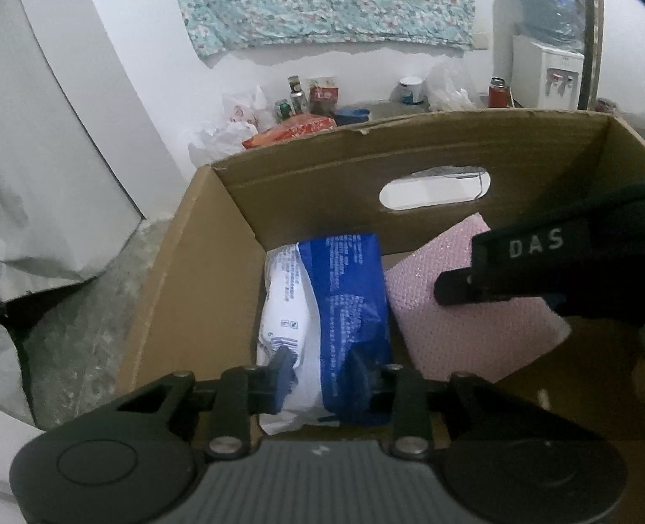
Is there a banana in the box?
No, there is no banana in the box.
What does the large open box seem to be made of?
Corrugated cardboard
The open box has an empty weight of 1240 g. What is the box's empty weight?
The box's empty weight is 1240 g.
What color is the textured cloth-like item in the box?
Pale pink
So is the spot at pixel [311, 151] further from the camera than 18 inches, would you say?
no
